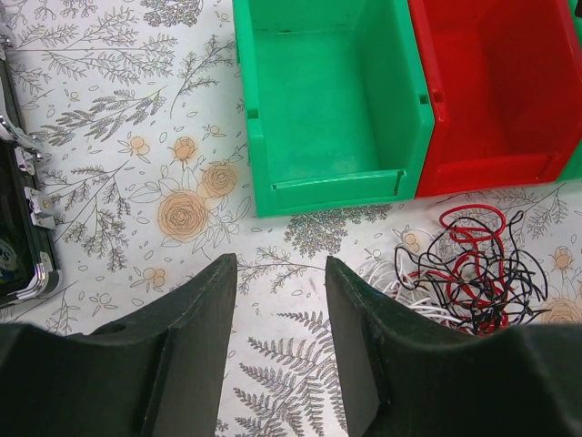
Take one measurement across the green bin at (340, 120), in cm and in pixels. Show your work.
Physical size ≈ 11.9 cm
Opposite edges: (246, 109), (425, 87)
Size in the image = √((425 − 246)² + (109 − 87)²) = 180 px
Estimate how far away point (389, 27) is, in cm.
25.5
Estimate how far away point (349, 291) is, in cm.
10.1
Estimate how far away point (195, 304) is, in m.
0.090
